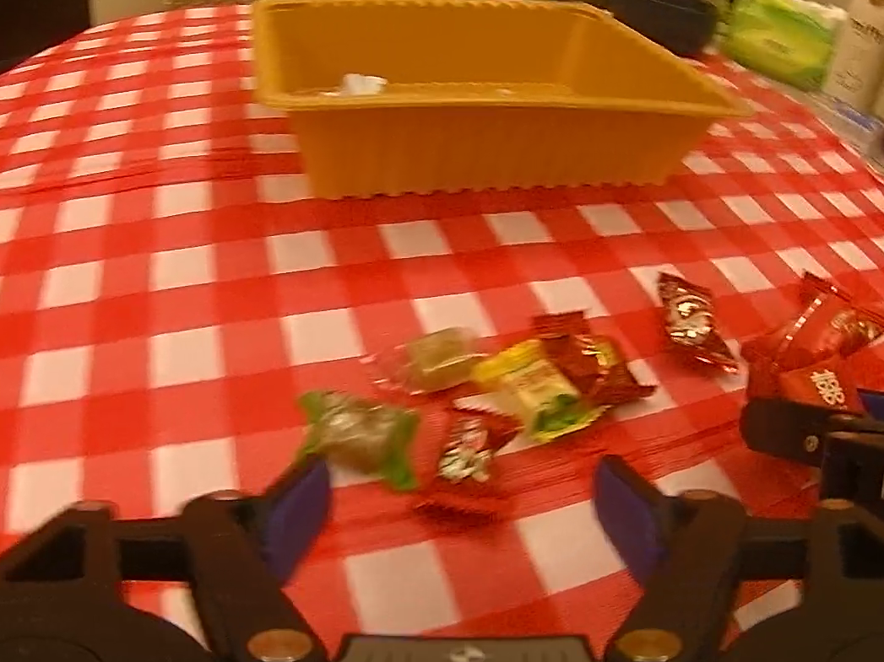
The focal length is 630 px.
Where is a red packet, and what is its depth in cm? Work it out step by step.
Pixel: (461, 485)
Edges: (459, 511), (477, 410)
Apparent span = √((477 - 459)² + (511 - 410)²) = 103 px
Real span ≈ 3.3 cm
Distance = focal length · real span / apparent span = 630 · 3.3 / 103 = 20.2 cm
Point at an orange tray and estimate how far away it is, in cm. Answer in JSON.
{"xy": [535, 123], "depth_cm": 30.0}
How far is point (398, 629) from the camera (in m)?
0.159
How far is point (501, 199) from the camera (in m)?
0.336
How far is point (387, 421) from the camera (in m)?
0.199
